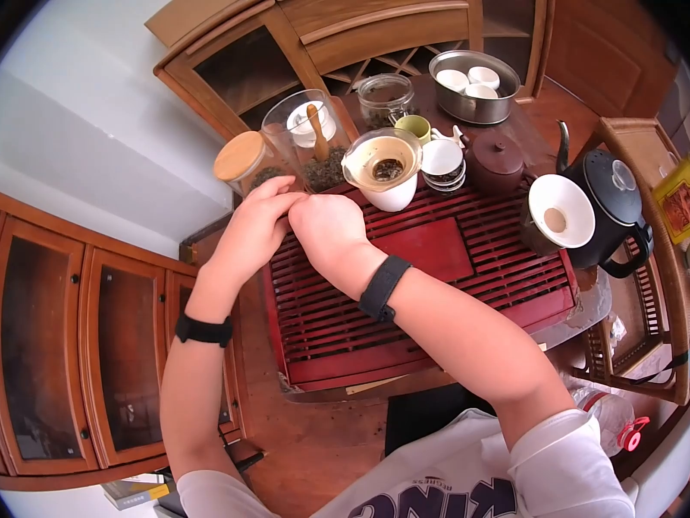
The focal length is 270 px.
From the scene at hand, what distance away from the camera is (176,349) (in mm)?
222

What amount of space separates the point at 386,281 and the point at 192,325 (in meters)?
0.194

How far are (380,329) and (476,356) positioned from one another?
0.509ft

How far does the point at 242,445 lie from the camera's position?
1013 mm

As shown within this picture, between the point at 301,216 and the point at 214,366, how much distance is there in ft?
0.616

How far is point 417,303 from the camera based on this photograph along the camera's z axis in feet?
0.707

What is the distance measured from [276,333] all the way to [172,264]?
0.759m

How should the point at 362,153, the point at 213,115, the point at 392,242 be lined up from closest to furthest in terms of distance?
the point at 362,153 < the point at 392,242 < the point at 213,115

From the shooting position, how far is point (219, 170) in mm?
389

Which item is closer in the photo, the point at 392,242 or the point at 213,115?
the point at 392,242

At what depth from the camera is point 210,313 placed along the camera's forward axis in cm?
24.0

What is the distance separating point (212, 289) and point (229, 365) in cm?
102.4

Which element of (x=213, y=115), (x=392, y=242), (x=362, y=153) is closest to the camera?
(x=362, y=153)

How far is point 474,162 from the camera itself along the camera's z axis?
30.3 cm

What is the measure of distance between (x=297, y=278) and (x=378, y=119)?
0.323 meters

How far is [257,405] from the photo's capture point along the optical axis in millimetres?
1070

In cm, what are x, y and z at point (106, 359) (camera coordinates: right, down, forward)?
(-120.2, 47.3, 84.6)

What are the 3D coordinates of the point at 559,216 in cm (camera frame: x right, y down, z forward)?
(23.7, -5.3, 22.0)

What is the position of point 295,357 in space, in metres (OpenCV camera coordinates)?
(-0.068, 0.135, 0.343)

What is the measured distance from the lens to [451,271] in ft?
1.009

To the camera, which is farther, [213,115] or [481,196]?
[213,115]

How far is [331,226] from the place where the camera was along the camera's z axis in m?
0.253
